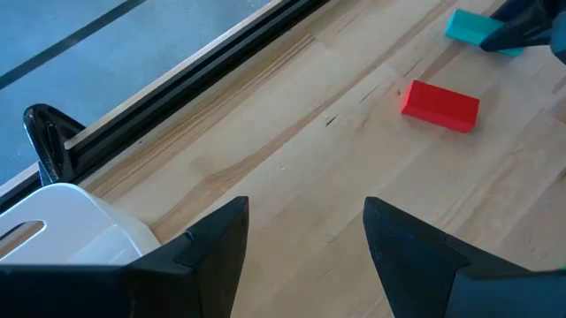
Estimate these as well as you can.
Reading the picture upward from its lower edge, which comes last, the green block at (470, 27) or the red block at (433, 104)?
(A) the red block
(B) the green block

(B)

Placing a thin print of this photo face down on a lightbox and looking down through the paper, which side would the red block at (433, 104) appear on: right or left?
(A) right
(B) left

(B)

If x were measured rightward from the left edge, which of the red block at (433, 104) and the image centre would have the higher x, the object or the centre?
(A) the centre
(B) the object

(B)

